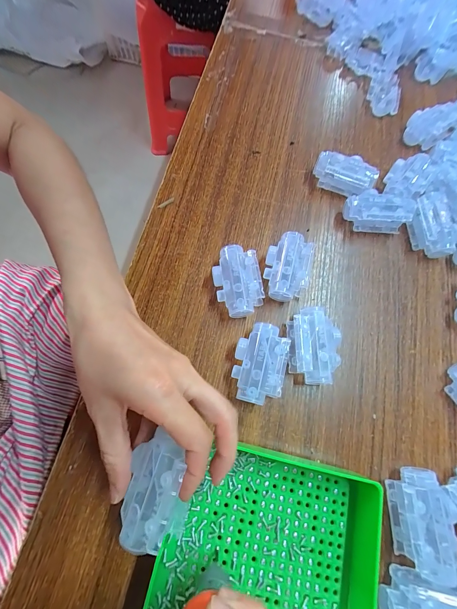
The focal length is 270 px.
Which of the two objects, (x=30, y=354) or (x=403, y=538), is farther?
(x=30, y=354)

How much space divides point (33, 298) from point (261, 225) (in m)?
0.302

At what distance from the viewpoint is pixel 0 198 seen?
107.5 cm

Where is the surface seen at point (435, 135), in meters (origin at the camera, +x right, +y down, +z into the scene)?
(0.254, -0.208, 0.326)

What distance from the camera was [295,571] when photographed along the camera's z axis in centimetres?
19.7

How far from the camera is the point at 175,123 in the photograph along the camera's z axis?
0.984 m

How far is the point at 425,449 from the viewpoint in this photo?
9.37 inches

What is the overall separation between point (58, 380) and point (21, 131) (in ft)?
0.955

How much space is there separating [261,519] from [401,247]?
0.979ft

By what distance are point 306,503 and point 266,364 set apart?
0.112 metres

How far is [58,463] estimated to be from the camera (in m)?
0.221

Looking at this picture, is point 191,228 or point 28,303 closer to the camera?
point 191,228

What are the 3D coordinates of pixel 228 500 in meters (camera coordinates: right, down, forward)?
(0.000, 0.155, 0.210)

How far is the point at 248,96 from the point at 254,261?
282 mm

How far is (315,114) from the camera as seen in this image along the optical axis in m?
0.347

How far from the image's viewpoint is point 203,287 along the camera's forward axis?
0.276m

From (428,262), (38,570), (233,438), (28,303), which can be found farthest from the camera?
(28,303)

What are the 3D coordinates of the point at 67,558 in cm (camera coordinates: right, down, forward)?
(-12.3, 19.4, 20.3)

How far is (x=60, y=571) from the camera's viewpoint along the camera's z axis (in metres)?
0.200

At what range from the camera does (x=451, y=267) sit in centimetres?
29.2

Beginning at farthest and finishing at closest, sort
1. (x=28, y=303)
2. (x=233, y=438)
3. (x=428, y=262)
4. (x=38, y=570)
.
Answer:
(x=28, y=303) → (x=428, y=262) → (x=38, y=570) → (x=233, y=438)

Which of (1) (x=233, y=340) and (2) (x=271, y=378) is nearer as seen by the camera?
(2) (x=271, y=378)

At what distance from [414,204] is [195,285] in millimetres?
251
